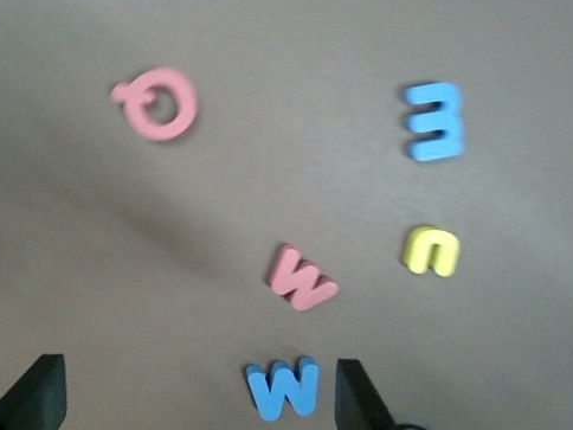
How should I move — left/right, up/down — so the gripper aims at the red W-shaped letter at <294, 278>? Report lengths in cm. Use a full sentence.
Lining up the fingers on the red W-shaped letter at <294, 278> means moving them 4.2 centimeters to the right and 1.9 centimeters up.
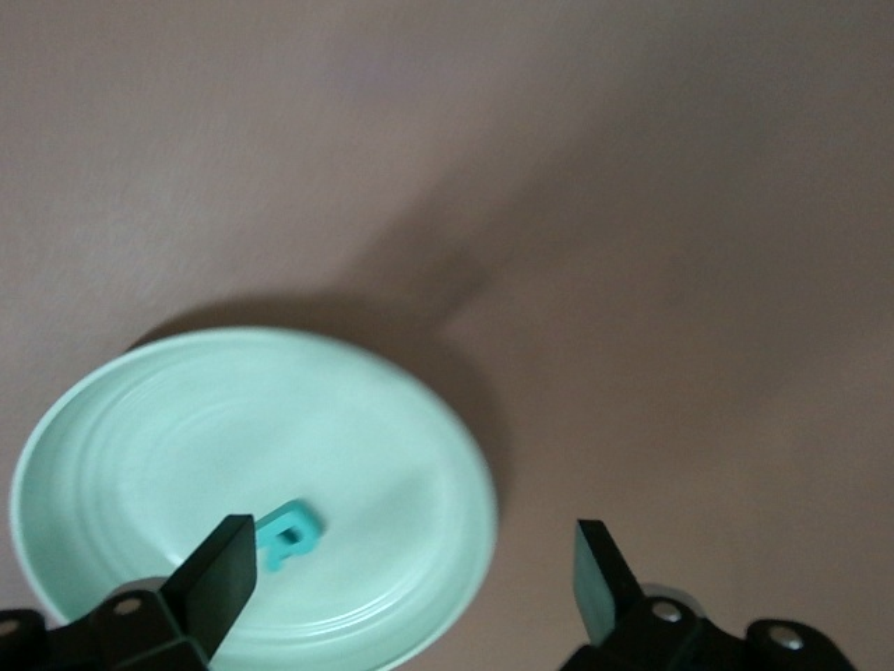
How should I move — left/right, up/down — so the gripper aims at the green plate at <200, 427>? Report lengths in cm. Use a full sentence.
Lining up the fingers on the green plate means moving them 9.9 centimeters to the left and 1.9 centimeters up.
